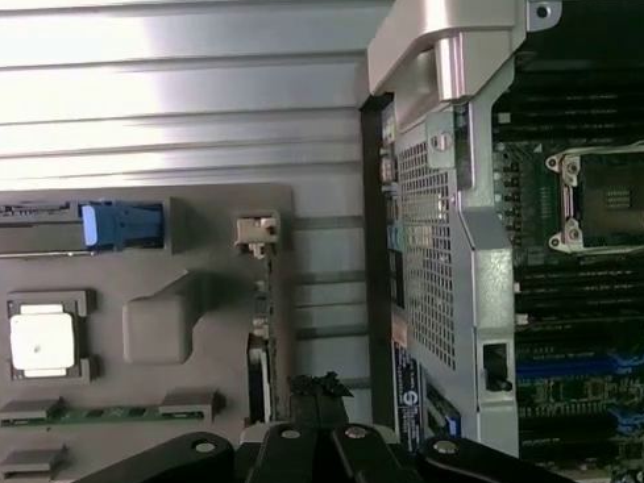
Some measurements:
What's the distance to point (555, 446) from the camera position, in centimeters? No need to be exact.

38 centimeters

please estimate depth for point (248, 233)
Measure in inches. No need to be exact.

10 inches

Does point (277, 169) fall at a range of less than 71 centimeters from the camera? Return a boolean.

true

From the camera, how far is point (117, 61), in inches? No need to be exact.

14 inches

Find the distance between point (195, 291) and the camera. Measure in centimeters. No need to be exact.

32 centimeters

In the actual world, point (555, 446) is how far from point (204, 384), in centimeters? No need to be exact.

25 centimeters

